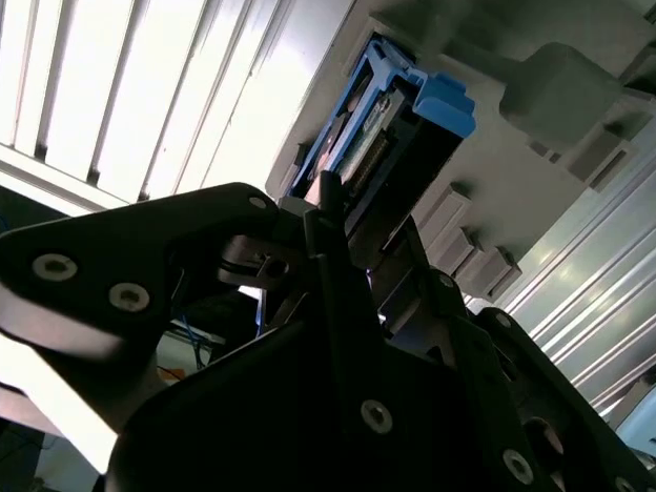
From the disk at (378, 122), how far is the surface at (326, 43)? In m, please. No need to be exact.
I'd say 0.15 m.
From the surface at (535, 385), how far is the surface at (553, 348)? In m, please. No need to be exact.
I'd say 0.33 m.
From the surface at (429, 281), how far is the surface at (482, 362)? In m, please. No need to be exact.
I'd say 0.03 m.
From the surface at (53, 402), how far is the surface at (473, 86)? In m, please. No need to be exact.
I'd say 0.27 m.
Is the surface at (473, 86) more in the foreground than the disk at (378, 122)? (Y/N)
N
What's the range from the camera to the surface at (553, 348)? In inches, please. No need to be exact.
Its depth is about 15 in.
